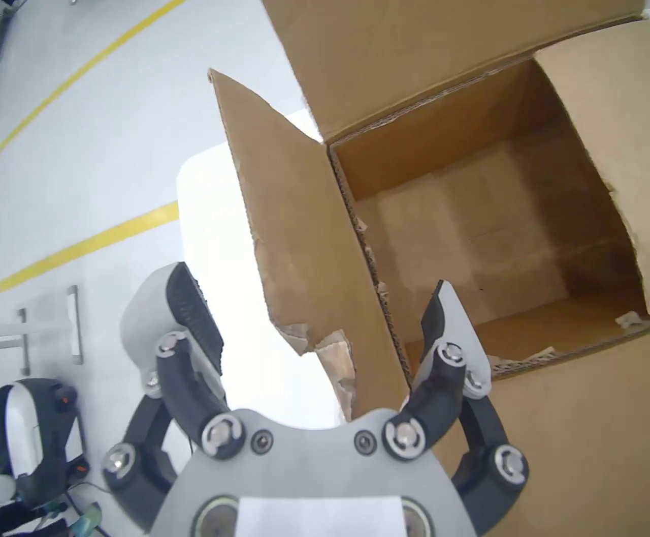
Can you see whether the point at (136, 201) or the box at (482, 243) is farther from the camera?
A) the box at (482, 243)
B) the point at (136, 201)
B) the point at (136, 201)
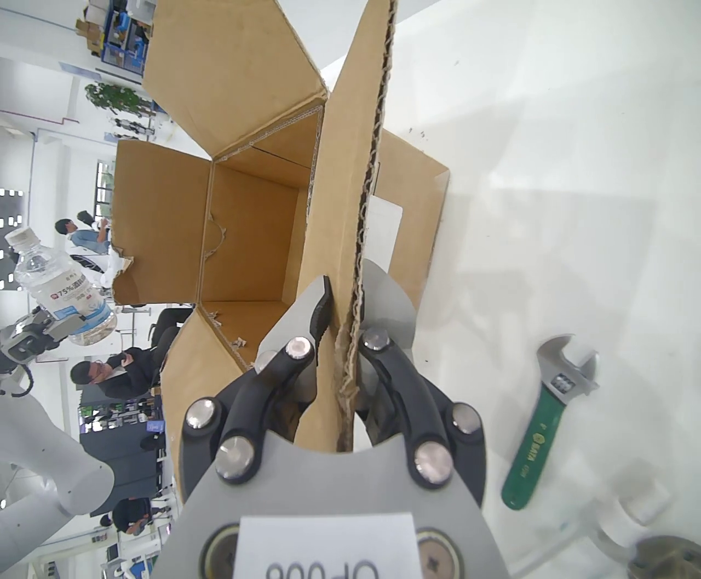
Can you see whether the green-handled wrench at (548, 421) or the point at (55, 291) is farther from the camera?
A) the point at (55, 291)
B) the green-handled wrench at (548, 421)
A) the point at (55, 291)
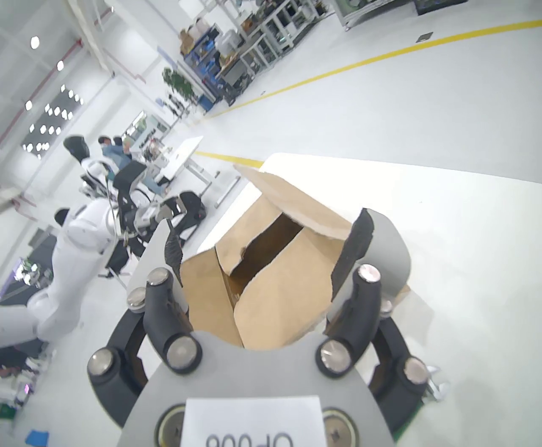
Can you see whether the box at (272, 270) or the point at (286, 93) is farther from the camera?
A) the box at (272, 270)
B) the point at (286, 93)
B) the point at (286, 93)
